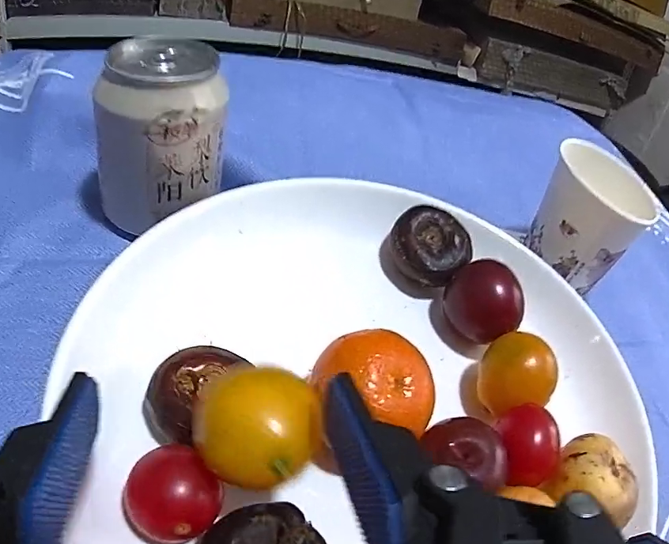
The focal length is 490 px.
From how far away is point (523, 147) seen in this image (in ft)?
1.350

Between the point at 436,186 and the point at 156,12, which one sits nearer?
the point at 436,186

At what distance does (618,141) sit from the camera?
57.97 inches

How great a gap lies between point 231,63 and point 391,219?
0.219 meters

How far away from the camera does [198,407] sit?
0.142 metres

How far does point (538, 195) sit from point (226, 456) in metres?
0.325

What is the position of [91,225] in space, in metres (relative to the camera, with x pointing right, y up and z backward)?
(-0.125, 0.024, -0.228)

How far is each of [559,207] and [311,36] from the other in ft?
3.294

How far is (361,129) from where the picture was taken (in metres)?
0.348

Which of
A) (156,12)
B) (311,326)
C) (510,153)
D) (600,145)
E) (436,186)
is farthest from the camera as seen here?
(156,12)

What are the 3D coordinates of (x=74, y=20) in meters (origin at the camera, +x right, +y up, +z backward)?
(-0.589, 0.614, -0.930)

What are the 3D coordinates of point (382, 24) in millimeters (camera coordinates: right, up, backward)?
(148, 605, -1099)

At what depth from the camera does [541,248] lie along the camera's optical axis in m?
0.269

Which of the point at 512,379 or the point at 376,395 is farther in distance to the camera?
the point at 512,379

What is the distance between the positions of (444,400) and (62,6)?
1.187 m

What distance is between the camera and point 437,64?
120.1cm

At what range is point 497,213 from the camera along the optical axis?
12.95 inches

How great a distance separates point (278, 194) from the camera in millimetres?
229

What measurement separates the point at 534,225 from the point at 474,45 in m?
1.079

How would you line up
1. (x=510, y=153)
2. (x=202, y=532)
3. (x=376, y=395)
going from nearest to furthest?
(x=202, y=532), (x=376, y=395), (x=510, y=153)

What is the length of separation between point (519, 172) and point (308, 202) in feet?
0.742

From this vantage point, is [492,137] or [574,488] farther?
[492,137]

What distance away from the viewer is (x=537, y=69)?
1.163 meters
